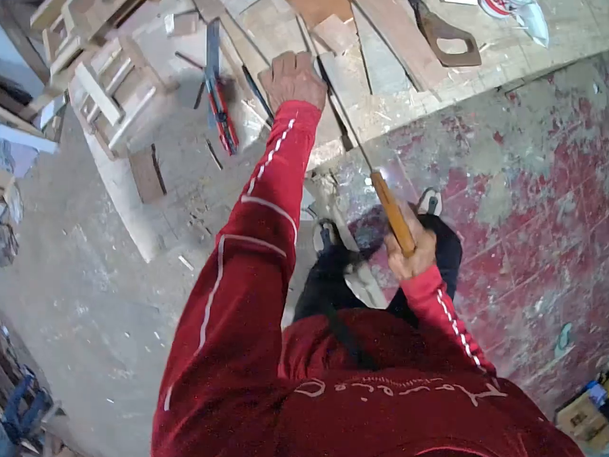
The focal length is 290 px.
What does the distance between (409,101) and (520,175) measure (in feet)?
3.18

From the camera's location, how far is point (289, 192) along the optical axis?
0.37 metres

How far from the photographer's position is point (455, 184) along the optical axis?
107.9 cm

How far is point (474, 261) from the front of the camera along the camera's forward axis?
1.15m

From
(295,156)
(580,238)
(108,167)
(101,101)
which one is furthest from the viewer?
(580,238)

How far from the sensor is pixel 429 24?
1.311 ft

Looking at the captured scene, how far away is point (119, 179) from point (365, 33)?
1.873ft

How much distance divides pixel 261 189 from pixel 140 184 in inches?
13.91

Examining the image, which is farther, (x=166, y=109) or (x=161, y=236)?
(x=161, y=236)

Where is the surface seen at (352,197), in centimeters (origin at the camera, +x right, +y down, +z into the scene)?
(18.4, -12.1, 112.2)

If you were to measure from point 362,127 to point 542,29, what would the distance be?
1.607 ft

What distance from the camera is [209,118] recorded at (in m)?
0.50

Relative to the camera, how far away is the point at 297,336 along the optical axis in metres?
0.52

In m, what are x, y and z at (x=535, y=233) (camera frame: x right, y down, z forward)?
(1.127, 0.029, 1.109)

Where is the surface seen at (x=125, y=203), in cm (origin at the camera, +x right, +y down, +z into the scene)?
(-39.5, -5.2, 55.3)

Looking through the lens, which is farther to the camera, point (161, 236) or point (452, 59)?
point (161, 236)

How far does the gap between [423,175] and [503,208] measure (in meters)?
0.44

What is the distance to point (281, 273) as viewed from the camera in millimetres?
303

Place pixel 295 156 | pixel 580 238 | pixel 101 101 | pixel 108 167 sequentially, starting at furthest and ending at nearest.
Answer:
pixel 580 238, pixel 108 167, pixel 101 101, pixel 295 156

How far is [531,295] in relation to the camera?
119.1 cm

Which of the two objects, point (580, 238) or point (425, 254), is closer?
point (425, 254)

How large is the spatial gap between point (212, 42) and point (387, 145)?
0.81m

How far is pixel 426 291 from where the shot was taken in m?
0.39
